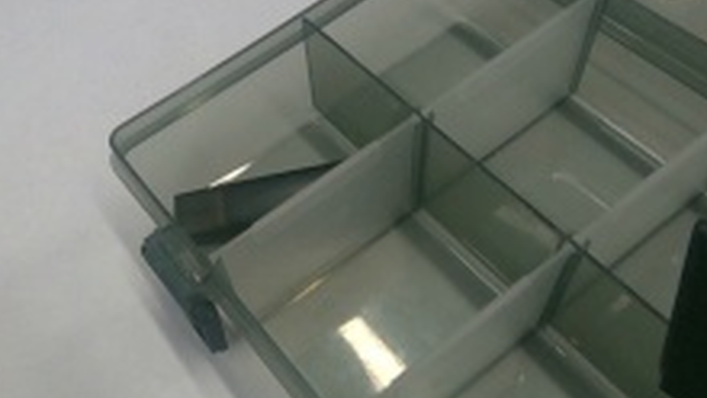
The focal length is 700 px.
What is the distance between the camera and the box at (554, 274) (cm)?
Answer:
15.7 centimetres.
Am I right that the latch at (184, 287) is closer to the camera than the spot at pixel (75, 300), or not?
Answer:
Yes.
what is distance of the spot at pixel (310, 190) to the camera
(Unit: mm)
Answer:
That's 163 millimetres.
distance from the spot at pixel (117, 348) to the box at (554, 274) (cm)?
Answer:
11.6 centimetres
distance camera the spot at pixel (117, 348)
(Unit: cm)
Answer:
I'd say 18.6 centimetres.
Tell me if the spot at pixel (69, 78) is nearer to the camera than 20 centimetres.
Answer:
No.
